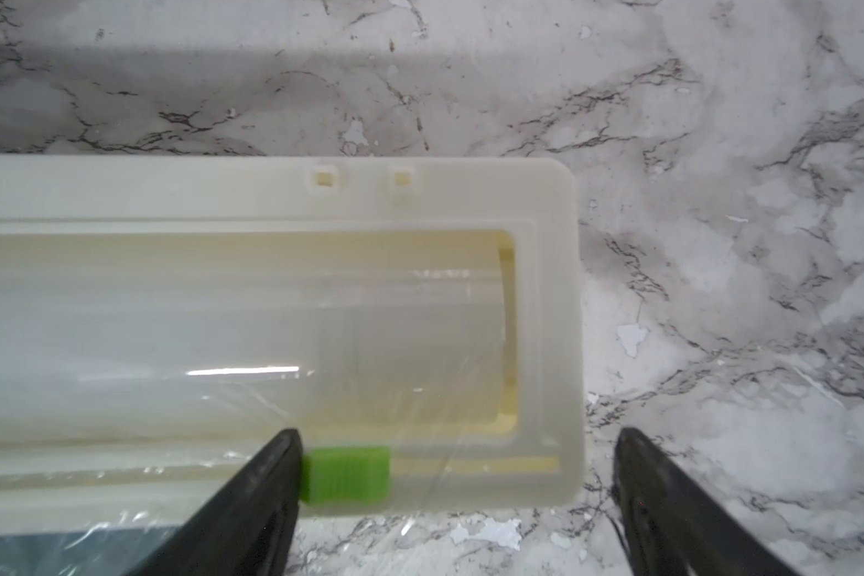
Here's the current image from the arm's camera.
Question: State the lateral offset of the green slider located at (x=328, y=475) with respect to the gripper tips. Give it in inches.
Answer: left 1.3 in

